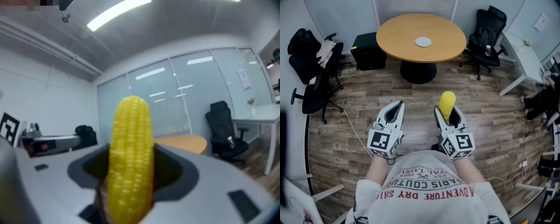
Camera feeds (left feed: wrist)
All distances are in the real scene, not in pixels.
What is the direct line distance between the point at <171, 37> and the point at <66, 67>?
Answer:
Approximately 3.08 m
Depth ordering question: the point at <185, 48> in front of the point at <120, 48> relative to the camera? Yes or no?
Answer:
Yes
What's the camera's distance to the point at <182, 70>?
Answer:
Approximately 1.45 m
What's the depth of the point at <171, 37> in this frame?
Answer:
Approximately 1.53 m
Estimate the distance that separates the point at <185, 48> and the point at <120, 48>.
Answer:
Approximately 1.86 m
